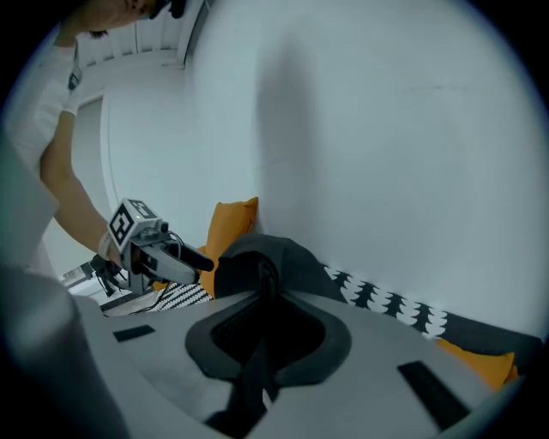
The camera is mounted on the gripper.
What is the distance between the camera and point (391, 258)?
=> about 19.9 cm
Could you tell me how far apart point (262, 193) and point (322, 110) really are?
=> about 31.3 cm
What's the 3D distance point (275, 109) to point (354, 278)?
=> about 49.6 cm
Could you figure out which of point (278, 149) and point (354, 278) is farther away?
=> point (278, 149)
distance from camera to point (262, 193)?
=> about 45.9 cm
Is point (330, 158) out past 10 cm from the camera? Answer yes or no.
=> yes
